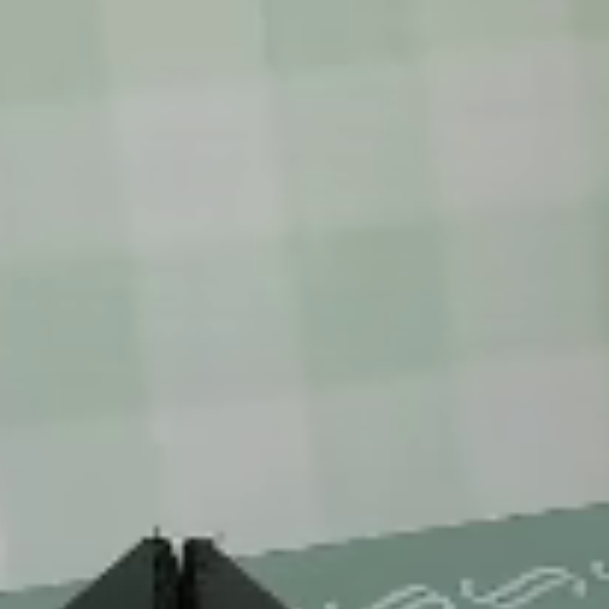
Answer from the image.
- the spot at column 245, row 85 depth estimate: 0.348 metres
- the spot at column 67, row 44 camera range: 0.341 metres
- est. distance the spot at column 138, row 328 to the spot at column 67, row 44: 0.070 metres
- range to the spot at column 387, row 564: 0.355 metres
- the spot at column 487, row 523 distance from viewpoint: 0.359 metres
- measured distance the spot at column 387, row 564 to the spot at column 133, row 233: 0.104 metres
- measured depth of the spot at column 133, row 233: 0.344 metres
- estimated 3D distance, the spot at column 487, row 523 to the spot at column 269, row 481: 0.057 metres
